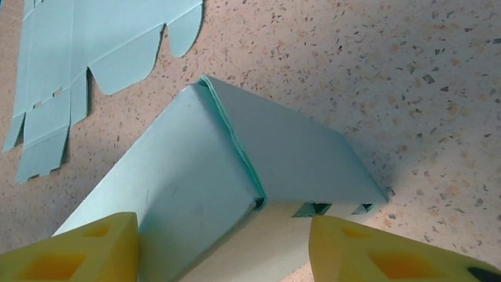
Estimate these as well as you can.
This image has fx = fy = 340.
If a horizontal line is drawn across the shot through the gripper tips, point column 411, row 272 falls below it.
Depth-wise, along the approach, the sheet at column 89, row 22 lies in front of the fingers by 281 mm.
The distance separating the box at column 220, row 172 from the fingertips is 24 mm.
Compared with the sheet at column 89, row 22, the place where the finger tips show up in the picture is lower.
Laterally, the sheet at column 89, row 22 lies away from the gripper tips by 138 mm left.
